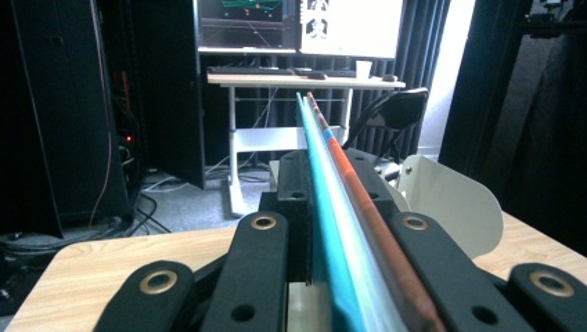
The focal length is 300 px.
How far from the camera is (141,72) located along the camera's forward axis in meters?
1.75

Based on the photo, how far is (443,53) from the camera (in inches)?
90.18

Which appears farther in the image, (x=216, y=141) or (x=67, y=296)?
(x=216, y=141)

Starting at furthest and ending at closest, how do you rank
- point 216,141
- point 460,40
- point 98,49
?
point 460,40
point 216,141
point 98,49

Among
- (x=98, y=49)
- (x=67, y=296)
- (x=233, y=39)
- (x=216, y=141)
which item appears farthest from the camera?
(x=216, y=141)

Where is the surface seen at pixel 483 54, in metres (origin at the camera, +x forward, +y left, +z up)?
(1.303, -0.830, 0.490)

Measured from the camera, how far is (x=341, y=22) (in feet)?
5.79

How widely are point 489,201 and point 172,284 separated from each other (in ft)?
1.09

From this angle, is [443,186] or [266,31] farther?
[266,31]

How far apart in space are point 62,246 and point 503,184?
200.7cm

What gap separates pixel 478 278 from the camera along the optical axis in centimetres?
5.5

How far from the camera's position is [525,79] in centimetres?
130.0

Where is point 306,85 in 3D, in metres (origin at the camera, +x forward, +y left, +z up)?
(1.497, -0.064, 0.406)

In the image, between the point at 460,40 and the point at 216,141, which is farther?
the point at 460,40

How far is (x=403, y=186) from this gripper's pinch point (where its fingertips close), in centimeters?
32.8

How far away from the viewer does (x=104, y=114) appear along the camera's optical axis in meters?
1.25

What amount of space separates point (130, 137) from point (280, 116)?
3.136ft

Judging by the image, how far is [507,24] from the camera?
1230 mm

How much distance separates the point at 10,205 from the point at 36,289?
3.573ft

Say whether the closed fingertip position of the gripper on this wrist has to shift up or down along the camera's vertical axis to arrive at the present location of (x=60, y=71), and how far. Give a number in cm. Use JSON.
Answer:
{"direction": "up", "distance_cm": 38.2}

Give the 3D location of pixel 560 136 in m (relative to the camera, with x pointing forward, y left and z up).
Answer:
(1.200, -1.071, 0.123)

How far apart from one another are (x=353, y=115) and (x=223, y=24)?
3.429 ft

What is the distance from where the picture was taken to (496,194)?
1.47 metres

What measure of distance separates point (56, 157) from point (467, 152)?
185.7 centimetres

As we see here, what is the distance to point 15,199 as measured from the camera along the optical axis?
1.14 m

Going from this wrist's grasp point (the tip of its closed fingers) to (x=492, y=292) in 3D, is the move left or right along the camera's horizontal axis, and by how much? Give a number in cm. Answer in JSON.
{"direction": "right", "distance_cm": 2.5}

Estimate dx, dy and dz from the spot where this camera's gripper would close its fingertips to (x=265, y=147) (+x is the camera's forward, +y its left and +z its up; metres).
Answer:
(1.854, 0.196, 0.134)
